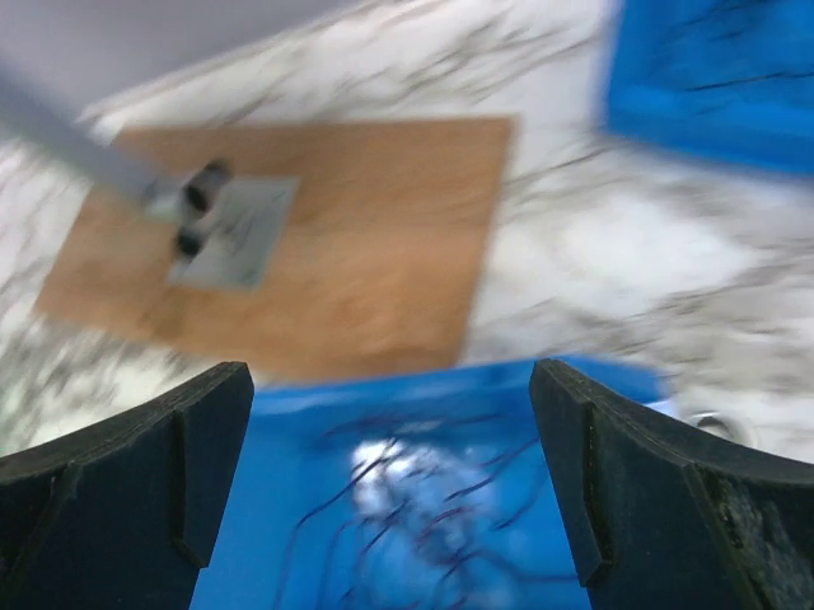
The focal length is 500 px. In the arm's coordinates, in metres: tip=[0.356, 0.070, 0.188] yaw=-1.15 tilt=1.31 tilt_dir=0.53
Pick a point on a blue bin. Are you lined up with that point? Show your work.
Blue bin: pixel (397, 492)
Spot straight below the gripper: (503, 449)
Gap right in the picture ≈ -0.067 m
Gap up in the picture ≈ -0.022 m
Picture right, in the arm's axes = (cos(yaw), sin(yaw)) = (cos(-1.15), sin(-1.15)) = (0.408, -0.913)
Picture up, in the arm's axes = (-sin(yaw), cos(yaw)) = (0.913, 0.408)
Move = gap right × picture right + gap up × picture up = -0.067 × (0.408, -0.913) + (-0.022) × (0.913, 0.408) = (-0.047, 0.052) m
New position = tip + move = (0.356, 0.070) + (-0.047, 0.052) = (0.309, 0.122) m
Distance to move = √((-0.047)² + 0.052²) = 0.070 m
Lined up (within 0.02 m)? 0.070 ≥ 0.02, so no
